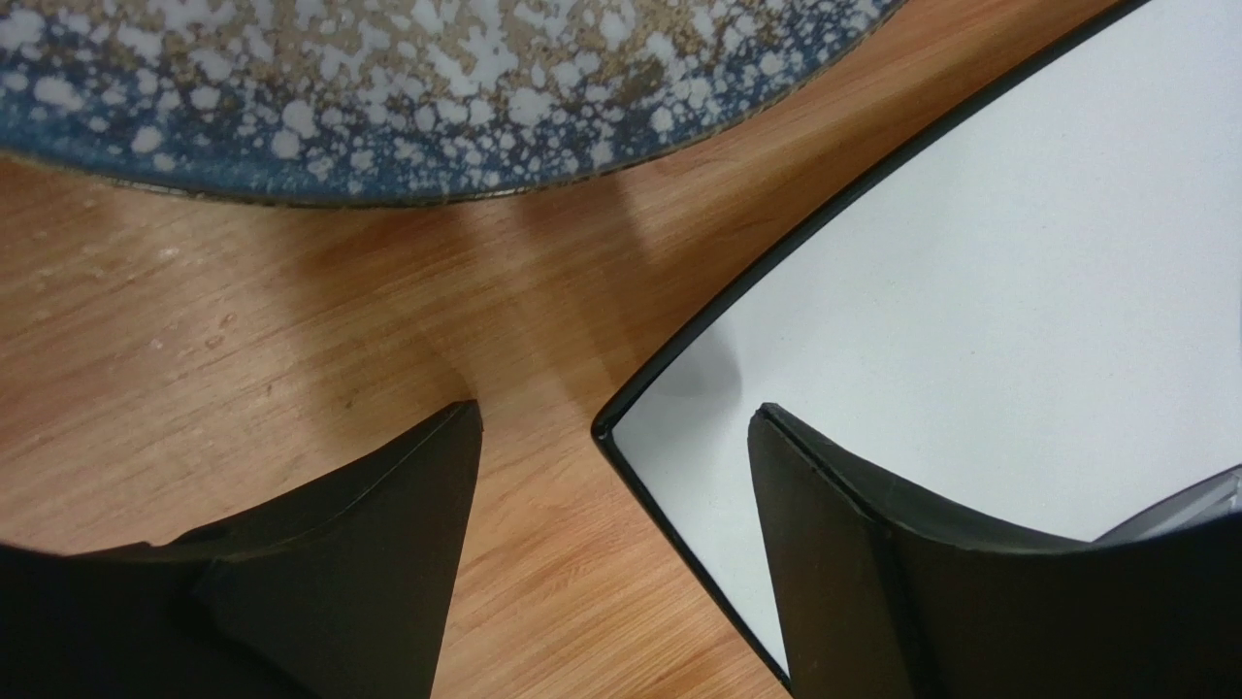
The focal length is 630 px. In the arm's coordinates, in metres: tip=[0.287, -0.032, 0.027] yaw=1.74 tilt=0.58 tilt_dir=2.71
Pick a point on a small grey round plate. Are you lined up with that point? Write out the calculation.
Small grey round plate: at (260, 100)
Spot straight below the gripper: (592, 393)
Gap right in the image ≈ -0.060 m
Gap up in the image ≈ 0.072 m
Image right, in the arm's axes = (cos(yaw), sin(yaw)) = (cos(1.74), sin(1.74)) = (-0.168, 0.986)
Image up, in the arm's axes = (-sin(yaw), cos(yaw)) = (-0.986, -0.168)
Move = gap right × image right + gap up × image up = -0.060 × (-0.168, 0.986) + 0.072 × (-0.986, -0.168) = (-0.061, -0.071) m
New position = tip + move = (0.287, -0.032) + (-0.061, -0.071) = (0.226, -0.103) m
Distance to move = √((-0.061)² + (-0.071)²) = 0.094 m
Lined up (within 0.02 m)? 0.094 ≥ 0.02, so no
